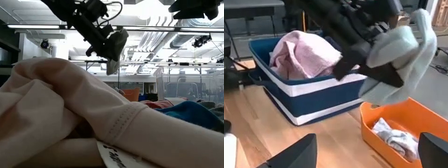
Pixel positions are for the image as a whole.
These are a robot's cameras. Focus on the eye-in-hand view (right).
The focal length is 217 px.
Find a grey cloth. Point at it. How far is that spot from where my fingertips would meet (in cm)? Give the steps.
Where the fingertips would meet: pixel (372, 141), depth ≈ 10.9 cm
Grey cloth: pixel (397, 140), depth ≈ 41.7 cm
Forward = object depth - fingertip depth = 41.7 - 10.9 = 30.8 cm
Right of the fingertips ≈ 7.8 cm
Down from the fingertips ≈ 5.1 cm
Total distance = √(forward² + right² + down²) = √(30.8² + 7.8² + 5.1²) = 32.2 cm
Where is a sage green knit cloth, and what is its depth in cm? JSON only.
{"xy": [400, 50], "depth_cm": 27.1}
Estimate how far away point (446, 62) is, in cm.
350.6
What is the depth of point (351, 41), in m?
0.312
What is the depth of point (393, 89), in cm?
33.9
